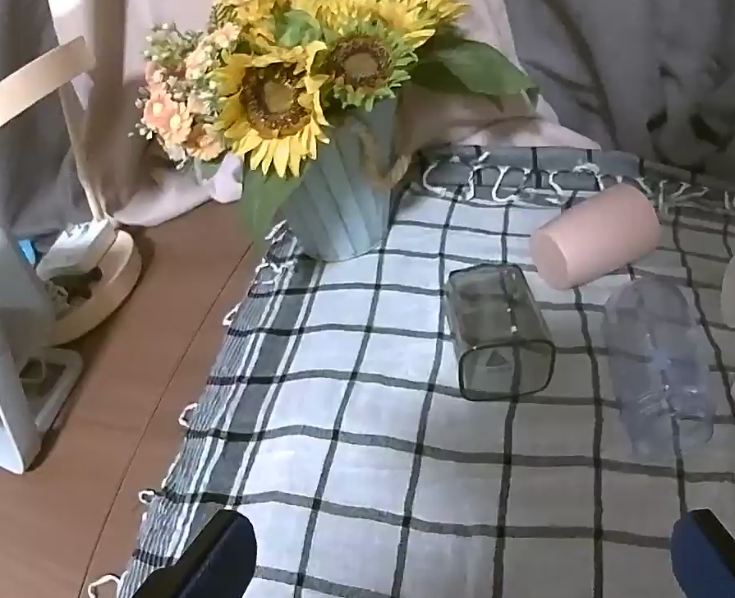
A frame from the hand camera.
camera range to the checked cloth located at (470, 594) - 25 centimetres
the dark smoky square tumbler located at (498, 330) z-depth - 32 centimetres
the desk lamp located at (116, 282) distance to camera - 52 centimetres
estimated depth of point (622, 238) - 40 centimetres
